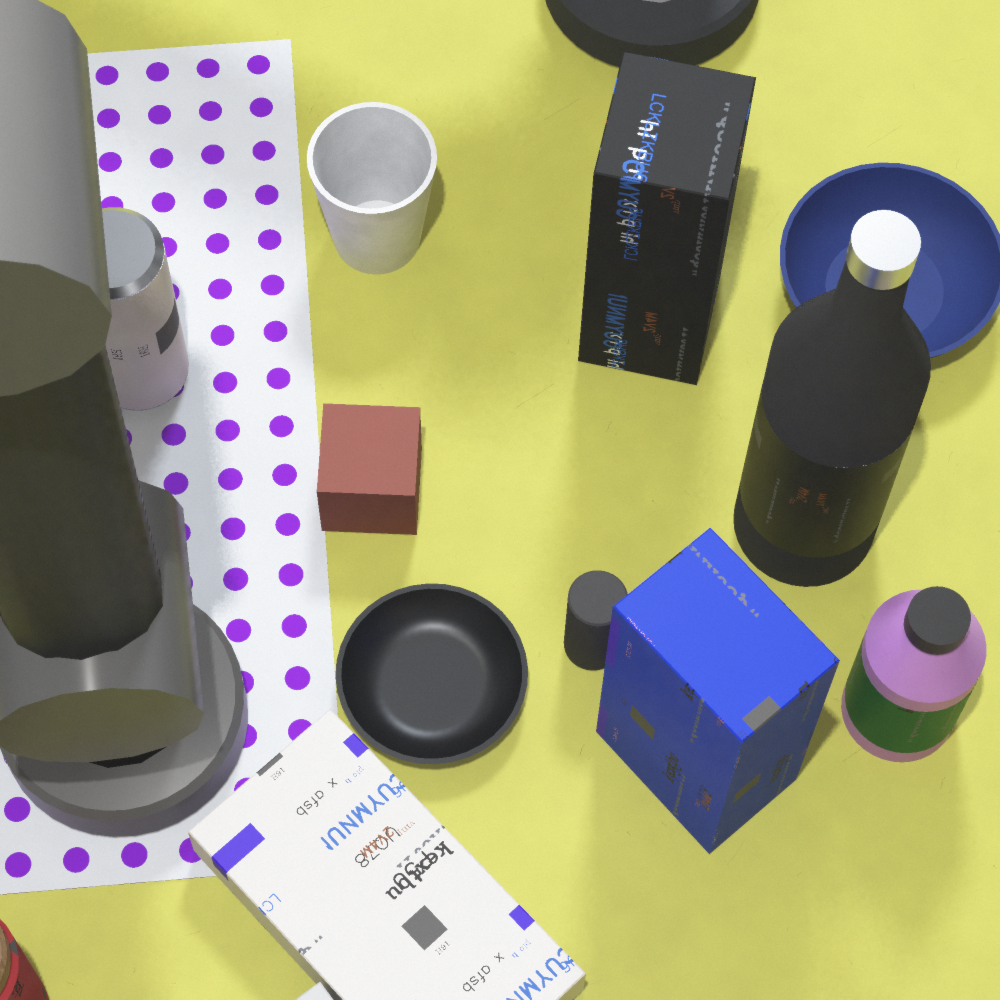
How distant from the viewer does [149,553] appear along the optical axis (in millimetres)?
1130

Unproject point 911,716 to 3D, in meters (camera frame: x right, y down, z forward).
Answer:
(0.202, 0.106, 1.274)

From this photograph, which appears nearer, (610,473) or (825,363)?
(825,363)

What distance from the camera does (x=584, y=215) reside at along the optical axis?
1469 mm

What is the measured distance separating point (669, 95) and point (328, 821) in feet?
1.294

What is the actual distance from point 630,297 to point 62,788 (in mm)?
384

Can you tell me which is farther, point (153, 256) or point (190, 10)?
point (190, 10)

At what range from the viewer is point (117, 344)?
134.0 centimetres

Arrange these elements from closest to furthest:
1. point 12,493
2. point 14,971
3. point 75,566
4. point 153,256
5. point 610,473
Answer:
point 12,493
point 75,566
point 14,971
point 153,256
point 610,473

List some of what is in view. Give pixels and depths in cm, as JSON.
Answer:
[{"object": "cup", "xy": [371, 176], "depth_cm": 144.8}, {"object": "cube", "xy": [369, 469], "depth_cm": 134.6}]

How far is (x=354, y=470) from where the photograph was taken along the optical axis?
1.345 m

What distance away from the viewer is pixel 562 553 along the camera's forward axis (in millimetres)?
1384

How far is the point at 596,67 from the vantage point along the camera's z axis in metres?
1.510

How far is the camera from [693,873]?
1.312 metres

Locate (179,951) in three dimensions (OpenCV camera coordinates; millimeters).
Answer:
(-160, 225, 1293)

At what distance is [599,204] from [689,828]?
1.042ft

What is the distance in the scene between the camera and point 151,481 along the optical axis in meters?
1.397
